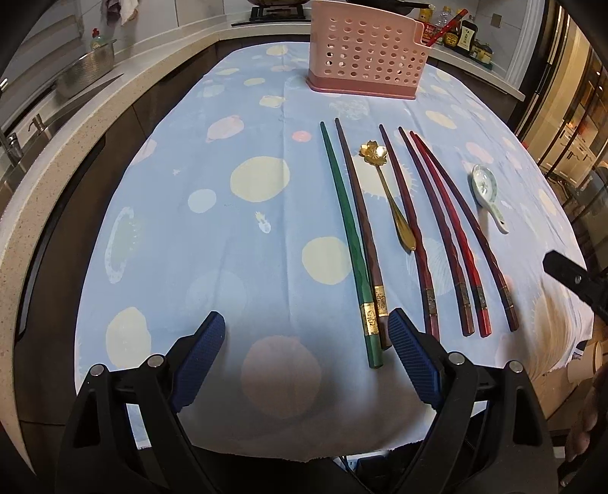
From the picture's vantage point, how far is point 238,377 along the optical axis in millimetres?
114

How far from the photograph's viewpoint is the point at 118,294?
0.432 feet

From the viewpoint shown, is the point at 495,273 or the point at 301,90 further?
the point at 301,90

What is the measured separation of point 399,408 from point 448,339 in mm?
56

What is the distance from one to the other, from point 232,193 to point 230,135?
0.089m

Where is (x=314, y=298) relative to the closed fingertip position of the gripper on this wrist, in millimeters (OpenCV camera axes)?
(6, -3, 10)

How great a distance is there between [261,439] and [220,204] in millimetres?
166

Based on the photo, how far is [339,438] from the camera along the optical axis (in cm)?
9.8

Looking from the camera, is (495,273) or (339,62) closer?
(495,273)

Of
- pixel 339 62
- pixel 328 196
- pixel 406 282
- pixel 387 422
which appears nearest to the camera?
pixel 387 422

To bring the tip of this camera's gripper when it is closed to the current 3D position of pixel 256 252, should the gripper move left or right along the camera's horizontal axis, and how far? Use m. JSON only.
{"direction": "left", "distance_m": 0.032}

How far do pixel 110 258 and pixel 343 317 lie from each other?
7.42 inches

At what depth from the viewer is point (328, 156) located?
206 mm

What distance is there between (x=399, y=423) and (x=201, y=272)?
0.160m

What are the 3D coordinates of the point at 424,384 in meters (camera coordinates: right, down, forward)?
(0.045, 0.052, 0.068)

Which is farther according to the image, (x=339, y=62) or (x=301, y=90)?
(x=301, y=90)

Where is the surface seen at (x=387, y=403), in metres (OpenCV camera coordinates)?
(0.049, 0.092, 0.108)

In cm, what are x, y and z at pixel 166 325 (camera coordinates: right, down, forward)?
(-8.9, 5.1, 12.5)

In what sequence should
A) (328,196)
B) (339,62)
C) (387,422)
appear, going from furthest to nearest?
(339,62) > (328,196) > (387,422)

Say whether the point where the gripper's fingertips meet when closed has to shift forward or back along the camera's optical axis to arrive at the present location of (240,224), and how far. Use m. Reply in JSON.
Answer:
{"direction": "forward", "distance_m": 0.034}

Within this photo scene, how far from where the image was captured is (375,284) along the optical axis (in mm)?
145

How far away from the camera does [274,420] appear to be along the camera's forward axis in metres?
0.103

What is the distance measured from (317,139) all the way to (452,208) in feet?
0.487

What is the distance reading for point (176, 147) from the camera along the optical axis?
21.3cm

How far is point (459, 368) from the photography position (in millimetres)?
61

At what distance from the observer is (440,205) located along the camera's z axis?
0.183 m

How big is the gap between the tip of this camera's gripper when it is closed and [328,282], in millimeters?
25
